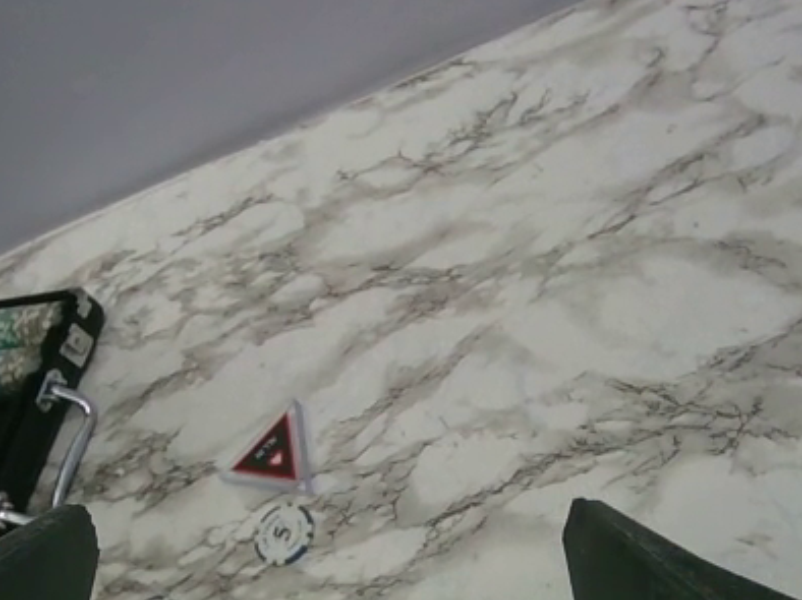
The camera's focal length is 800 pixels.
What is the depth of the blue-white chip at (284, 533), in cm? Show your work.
Real size ≈ 3.8 cm
Opposite edges: (274, 564), (294, 504)
Size in pixels = √((294 − 274)² + (564 − 504)²) = 63 px
Depth = focal length × real size / size in pixels = 800 × 3.8 / 63 = 48.3 cm
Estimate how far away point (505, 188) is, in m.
0.549
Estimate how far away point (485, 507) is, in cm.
43.6
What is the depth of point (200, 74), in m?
0.670
